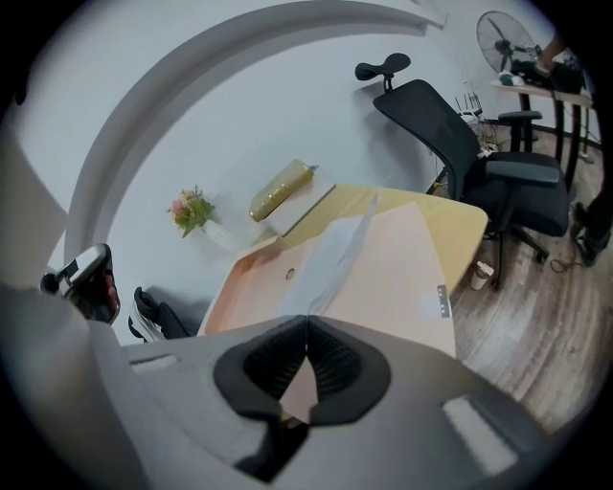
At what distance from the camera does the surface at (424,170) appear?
92.6 cm

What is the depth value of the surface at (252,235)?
64.5 cm

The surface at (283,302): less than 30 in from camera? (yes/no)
Yes

